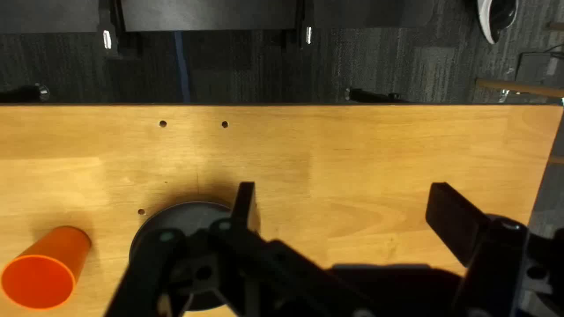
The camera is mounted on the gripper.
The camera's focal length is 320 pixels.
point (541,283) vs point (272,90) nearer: point (541,283)
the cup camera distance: 40.1 centimeters
